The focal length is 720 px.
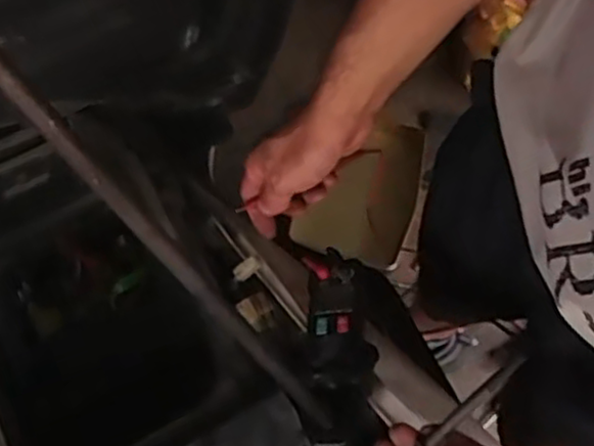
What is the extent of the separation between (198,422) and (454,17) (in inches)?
14.74

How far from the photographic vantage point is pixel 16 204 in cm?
78.8

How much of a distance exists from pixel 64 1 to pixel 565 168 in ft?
0.87

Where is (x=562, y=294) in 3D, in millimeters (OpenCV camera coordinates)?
(137, 37, 374)

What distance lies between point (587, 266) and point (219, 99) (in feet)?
1.09

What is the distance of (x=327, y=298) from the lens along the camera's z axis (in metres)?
0.62

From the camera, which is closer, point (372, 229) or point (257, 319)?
point (257, 319)

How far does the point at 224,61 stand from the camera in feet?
1.74

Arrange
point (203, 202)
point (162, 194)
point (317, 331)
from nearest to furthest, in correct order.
point (317, 331), point (162, 194), point (203, 202)

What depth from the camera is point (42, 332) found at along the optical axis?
85.7 cm

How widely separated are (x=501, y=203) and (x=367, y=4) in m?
0.18

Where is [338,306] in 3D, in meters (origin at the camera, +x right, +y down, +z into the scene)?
(0.036, 0.071, 0.611)

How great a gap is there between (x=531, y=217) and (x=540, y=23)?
0.12 metres

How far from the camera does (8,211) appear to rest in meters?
0.79

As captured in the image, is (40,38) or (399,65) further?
(399,65)

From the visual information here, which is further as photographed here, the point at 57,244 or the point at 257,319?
the point at 57,244

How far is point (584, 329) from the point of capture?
386mm

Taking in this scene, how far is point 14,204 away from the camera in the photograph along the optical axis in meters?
0.79

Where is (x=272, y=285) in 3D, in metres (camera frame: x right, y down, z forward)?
(-0.023, 0.059, 0.675)

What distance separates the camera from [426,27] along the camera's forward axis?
0.46 meters

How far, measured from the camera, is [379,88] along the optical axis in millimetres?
495

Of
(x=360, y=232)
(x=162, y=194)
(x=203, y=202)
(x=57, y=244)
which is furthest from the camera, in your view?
(x=360, y=232)
